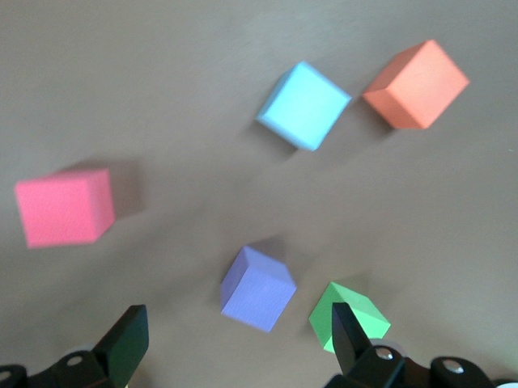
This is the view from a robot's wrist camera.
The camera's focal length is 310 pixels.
Measured sideways from the fingers, the position of the light blue block near [304, 104] is 5.4 centimeters to the right.
The loose purple block near [256, 289] lies ahead of the gripper tips, along the gripper axis, by 16.1 centimeters.
According to the wrist camera, the orange cube near [416, 85] sits relative to the claw's center line at 15.0 centimeters up.
In the end effector frame, the vertical misalignment between the approach axis and the light blue block near [304, 104] is 12.9 centimeters up.
The forward distance from the fingertips along the tool axis to the orange cube near [416, 85] is 15.7 centimeters.
The lateral correction needed for the green cube near [323, 318] is to the right.
To center the red block near [65, 208] on the tool axis, the gripper moves 16.7 centimeters to the left and 3.3 centimeters up.
